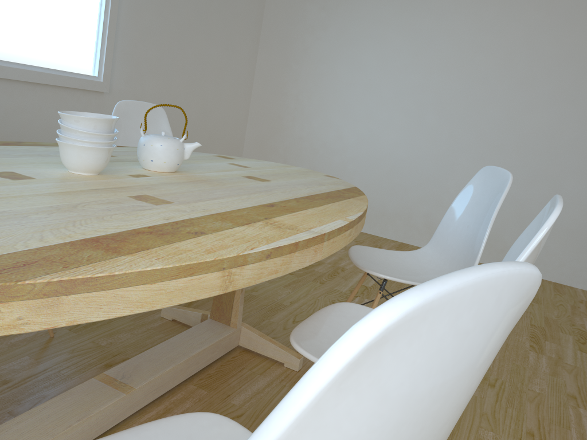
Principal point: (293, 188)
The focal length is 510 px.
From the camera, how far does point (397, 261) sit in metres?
2.06

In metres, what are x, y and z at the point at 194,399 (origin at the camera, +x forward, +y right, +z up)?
(1.67, -0.33, -0.70)

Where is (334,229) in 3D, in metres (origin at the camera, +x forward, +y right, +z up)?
(1.19, 0.10, -0.10)

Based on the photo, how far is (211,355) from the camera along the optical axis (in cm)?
188

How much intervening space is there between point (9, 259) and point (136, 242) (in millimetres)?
201

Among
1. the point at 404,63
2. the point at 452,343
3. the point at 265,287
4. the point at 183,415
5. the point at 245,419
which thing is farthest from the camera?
the point at 404,63

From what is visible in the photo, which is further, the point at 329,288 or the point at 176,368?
the point at 329,288

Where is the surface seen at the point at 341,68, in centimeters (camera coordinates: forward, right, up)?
(464, 44, 109)

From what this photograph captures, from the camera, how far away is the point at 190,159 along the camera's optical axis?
2007 mm

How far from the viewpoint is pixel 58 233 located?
82 cm

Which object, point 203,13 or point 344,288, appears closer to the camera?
point 344,288

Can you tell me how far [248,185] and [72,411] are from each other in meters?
0.79

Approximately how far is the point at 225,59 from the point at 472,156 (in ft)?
7.53

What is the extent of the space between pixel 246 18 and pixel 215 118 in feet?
3.25

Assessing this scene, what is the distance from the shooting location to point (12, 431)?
49.3 inches

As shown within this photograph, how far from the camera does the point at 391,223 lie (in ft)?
14.9

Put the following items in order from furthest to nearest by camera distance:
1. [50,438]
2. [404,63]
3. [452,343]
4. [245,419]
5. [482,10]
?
[404,63] → [482,10] → [245,419] → [50,438] → [452,343]

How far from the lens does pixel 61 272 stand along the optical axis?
66 cm

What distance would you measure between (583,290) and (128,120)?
11.5ft

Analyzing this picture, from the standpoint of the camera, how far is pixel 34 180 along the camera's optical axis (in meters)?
1.17

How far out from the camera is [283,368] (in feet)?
6.46

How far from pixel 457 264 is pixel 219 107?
3.16 meters

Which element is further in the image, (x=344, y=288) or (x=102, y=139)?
(x=344, y=288)
